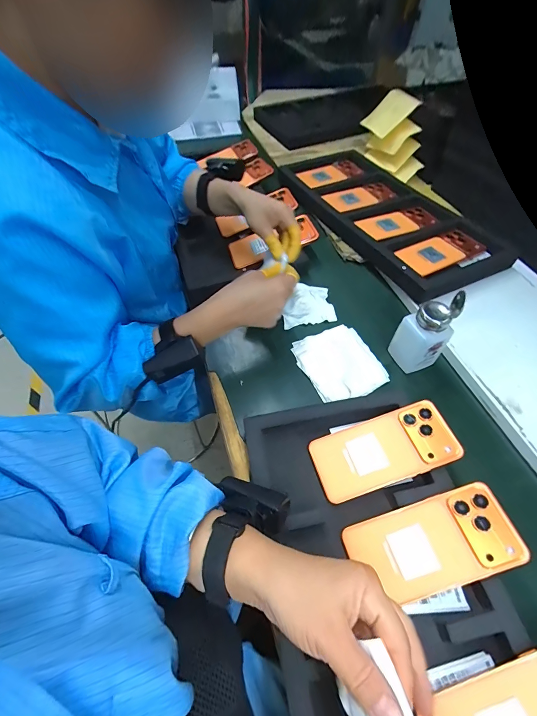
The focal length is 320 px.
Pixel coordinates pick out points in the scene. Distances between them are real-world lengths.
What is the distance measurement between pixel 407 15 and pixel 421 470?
6.976 ft

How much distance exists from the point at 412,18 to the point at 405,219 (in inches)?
65.01

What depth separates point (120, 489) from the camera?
0.291m

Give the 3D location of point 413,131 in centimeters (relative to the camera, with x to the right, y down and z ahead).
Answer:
(33.8, -52.7, 75.2)

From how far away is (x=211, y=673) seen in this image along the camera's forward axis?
0.285 m

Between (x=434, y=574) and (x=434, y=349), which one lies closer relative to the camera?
(x=434, y=574)

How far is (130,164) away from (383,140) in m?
0.663

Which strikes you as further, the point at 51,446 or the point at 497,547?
the point at 497,547

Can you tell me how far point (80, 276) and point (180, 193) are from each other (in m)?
0.323

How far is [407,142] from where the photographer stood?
0.766 meters

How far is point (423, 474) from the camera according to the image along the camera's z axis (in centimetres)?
36.6

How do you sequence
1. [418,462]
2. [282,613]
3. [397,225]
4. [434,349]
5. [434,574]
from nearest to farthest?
[282,613] → [434,574] → [418,462] → [434,349] → [397,225]

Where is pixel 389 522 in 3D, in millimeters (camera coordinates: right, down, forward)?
(128, 175, 343)

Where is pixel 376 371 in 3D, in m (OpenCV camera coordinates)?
(0.160, 0.021, 0.479)

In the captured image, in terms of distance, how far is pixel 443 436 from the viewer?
37.7 centimetres

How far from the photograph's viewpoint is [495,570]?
0.307m

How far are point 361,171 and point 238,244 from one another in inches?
15.88

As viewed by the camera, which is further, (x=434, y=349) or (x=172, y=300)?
(x=172, y=300)

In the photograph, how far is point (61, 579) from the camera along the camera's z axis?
19.6cm

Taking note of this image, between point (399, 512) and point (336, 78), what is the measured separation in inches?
62.34

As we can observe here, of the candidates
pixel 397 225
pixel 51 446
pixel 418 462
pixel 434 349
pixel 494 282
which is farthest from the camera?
pixel 397 225

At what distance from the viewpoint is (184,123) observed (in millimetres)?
883

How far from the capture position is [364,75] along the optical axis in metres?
1.343
